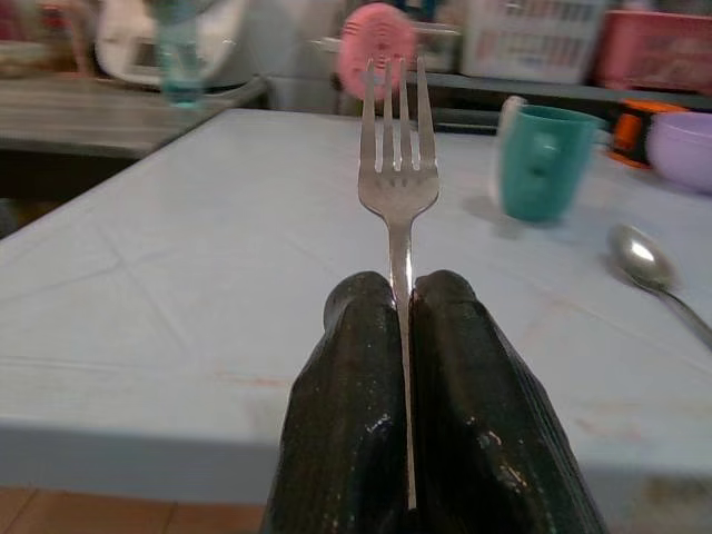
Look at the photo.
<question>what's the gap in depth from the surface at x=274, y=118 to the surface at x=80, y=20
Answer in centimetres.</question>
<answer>I'd say 23.2 cm.</answer>
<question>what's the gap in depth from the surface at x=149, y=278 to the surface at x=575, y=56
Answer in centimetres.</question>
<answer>I'd say 53.6 cm.</answer>
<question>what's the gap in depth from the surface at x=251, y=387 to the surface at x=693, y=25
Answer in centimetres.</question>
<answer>I'd say 59.3 cm.</answer>
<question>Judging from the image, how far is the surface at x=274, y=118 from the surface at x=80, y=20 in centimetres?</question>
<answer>Best guess: 60.7 cm.</answer>
